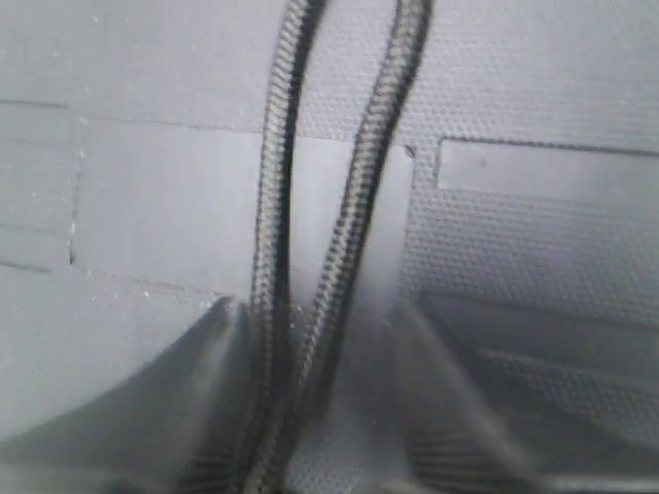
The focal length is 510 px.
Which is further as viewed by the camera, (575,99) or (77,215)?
(77,215)

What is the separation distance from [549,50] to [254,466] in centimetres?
12.6

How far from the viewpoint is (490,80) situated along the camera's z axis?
120 mm

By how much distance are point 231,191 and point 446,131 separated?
0.195 feet

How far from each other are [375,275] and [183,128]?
0.068m

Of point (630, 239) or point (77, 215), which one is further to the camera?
point (77, 215)

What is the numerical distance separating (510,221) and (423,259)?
2.2 centimetres

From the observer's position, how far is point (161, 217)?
0.146m

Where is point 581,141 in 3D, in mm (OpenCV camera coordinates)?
(57, -19, 114)

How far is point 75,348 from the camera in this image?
0.155 metres

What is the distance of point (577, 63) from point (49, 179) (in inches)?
5.90

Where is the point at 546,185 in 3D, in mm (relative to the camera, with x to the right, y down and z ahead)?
(50, -9, 116)

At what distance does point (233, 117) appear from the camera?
0.139 metres

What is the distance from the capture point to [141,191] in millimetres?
148

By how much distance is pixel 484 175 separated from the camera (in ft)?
0.394

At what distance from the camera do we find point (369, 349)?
0.423 feet

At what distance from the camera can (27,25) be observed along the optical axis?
0.528 feet

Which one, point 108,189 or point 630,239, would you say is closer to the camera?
point 630,239

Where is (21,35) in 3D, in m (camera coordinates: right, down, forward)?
(-0.097, -0.060, 0.162)

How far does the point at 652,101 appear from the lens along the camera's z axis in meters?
0.110

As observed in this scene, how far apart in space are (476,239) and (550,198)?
0.73 inches
